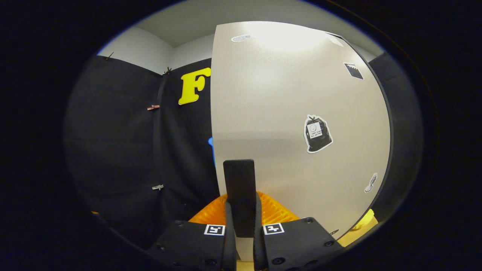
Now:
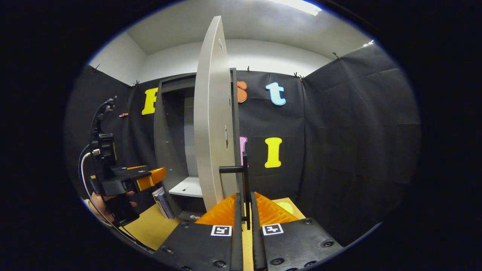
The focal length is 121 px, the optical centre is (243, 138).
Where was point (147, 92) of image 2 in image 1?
[183, 77]
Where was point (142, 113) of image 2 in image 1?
[179, 102]
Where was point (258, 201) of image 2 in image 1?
on the gripper
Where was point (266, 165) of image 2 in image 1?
hidden
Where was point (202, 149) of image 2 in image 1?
moved
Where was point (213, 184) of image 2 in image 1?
moved
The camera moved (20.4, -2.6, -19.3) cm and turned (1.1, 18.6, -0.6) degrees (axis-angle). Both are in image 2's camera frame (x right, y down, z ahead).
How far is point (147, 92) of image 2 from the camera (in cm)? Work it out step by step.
In image 1: (183, 77)
Lens distortion: too large to triangulate
Depth by eye ≈ 74.7 cm
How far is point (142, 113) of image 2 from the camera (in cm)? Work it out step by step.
In image 1: (179, 102)
Lens distortion: too large to triangulate
Depth by eye ≈ 74.8 cm
